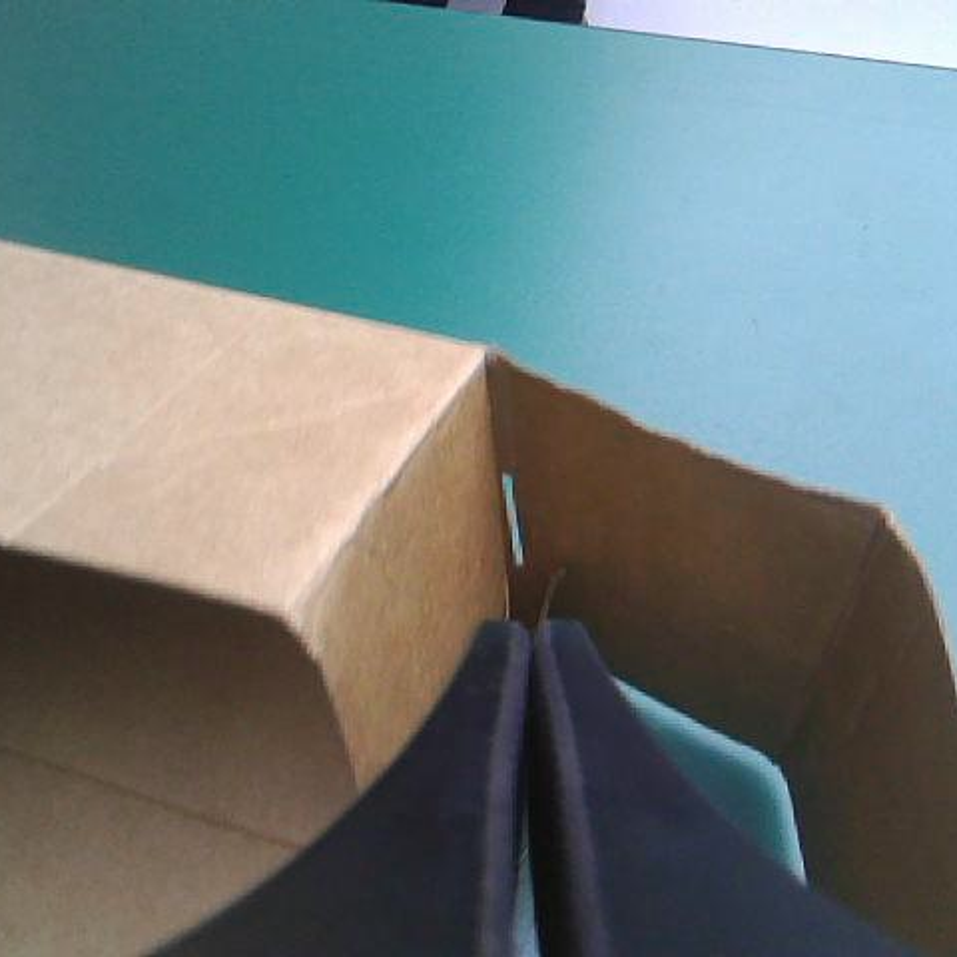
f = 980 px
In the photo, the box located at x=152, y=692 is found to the left of the gripper.
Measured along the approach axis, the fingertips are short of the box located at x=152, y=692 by 23 cm.
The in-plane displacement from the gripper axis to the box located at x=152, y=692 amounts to 15 cm to the left and 17 cm down.
